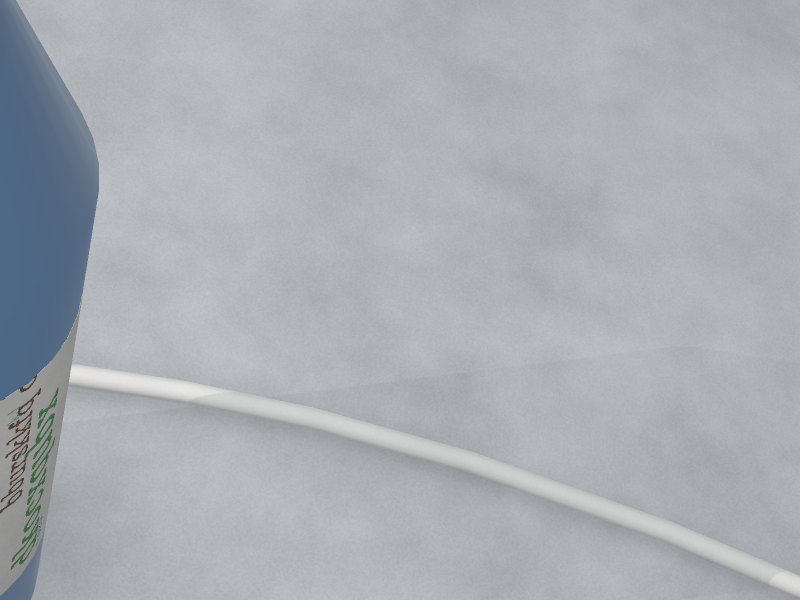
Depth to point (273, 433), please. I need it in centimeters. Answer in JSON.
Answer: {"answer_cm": 50}
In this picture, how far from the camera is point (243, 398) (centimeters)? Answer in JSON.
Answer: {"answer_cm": 50}
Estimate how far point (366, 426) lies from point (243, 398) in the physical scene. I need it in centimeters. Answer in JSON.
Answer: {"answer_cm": 4}
